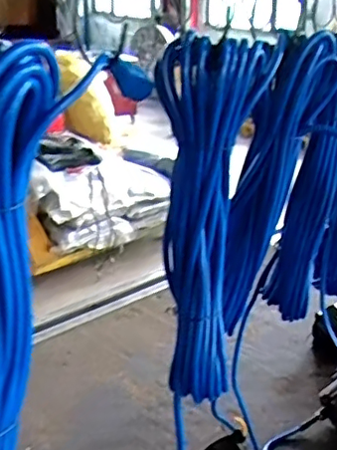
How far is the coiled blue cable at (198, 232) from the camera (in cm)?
52.6
